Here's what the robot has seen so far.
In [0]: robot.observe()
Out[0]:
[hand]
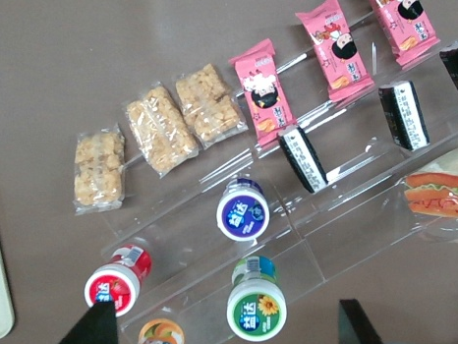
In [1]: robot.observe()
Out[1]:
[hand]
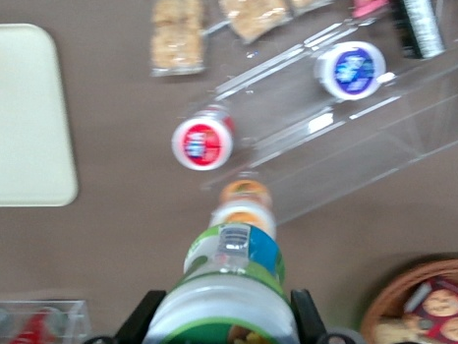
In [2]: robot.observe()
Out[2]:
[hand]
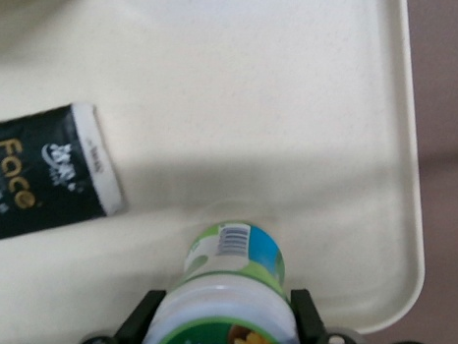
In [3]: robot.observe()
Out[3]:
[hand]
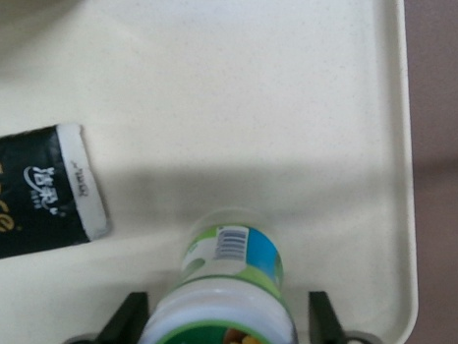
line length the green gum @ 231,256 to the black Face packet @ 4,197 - 101 mm
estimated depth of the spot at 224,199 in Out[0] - 391 mm
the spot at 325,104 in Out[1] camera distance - 530 mm
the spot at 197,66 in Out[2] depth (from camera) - 186 mm
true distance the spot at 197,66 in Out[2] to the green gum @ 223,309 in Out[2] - 118 mm
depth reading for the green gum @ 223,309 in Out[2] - 116 mm
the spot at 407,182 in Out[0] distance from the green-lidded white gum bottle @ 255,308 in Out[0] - 205 mm
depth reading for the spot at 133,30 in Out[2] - 185 mm
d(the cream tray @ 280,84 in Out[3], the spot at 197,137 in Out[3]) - 47 mm
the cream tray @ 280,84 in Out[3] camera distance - 178 mm
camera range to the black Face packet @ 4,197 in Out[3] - 167 mm
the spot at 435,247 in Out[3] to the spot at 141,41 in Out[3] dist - 178 mm
